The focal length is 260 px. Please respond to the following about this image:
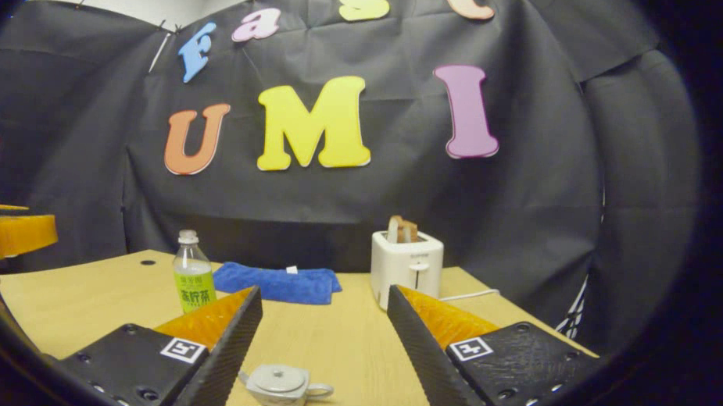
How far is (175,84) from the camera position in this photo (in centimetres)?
77.1

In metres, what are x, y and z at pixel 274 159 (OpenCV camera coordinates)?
(-0.259, -0.146, 0.707)

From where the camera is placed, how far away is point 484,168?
2.011ft

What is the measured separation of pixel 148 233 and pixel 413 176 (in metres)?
1.06

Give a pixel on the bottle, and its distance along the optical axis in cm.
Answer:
(193,281), 28.4 cm

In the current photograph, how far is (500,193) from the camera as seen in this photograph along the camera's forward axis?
2.019 feet

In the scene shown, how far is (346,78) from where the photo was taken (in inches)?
26.54

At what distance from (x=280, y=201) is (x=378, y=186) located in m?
0.28

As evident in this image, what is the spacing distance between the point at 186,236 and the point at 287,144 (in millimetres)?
489

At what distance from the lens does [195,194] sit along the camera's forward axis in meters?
0.72

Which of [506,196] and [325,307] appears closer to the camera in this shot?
[325,307]

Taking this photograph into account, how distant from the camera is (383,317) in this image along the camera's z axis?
0.45m

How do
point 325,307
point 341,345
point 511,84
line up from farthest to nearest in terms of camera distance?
point 511,84
point 325,307
point 341,345

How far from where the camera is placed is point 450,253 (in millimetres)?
687

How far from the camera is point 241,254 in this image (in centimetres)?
71.8

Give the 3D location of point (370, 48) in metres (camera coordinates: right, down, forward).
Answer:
(0.048, -0.569, 0.674)

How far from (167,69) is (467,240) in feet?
5.02

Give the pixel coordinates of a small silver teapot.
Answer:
(284, 386)
